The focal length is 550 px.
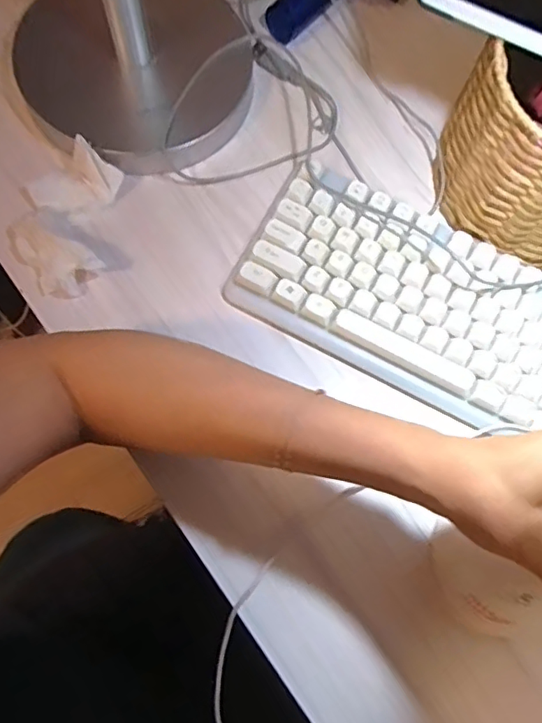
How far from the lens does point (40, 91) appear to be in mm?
593

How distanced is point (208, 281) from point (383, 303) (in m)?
0.135

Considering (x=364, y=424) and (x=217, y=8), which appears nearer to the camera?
(x=364, y=424)

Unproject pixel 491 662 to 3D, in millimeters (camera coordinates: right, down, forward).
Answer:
(144, 196, 328)

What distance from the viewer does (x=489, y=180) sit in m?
0.395

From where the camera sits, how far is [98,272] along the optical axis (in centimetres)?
41.9

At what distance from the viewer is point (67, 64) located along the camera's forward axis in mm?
575

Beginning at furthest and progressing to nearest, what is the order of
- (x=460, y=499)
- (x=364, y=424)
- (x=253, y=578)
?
(x=253, y=578) > (x=364, y=424) > (x=460, y=499)

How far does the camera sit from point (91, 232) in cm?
42.5

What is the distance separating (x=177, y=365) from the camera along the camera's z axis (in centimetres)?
30.2

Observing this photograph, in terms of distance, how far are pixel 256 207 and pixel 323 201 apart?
0.058 m

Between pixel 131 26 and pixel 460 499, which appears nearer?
pixel 460 499

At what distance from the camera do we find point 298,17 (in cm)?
51.1

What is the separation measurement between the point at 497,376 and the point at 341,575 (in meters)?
0.176

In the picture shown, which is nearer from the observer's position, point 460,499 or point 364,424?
point 460,499

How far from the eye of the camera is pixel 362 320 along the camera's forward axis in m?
0.392

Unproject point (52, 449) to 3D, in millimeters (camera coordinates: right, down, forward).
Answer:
(-120, 50, 308)

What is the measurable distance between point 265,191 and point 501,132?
17.5 centimetres

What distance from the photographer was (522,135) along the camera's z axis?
354mm

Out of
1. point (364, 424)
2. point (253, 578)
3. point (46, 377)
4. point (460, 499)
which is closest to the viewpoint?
point (460, 499)

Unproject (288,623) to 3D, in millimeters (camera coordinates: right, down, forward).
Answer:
(11, 170, 338)

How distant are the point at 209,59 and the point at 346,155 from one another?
0.127m

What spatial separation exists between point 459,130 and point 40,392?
338 mm
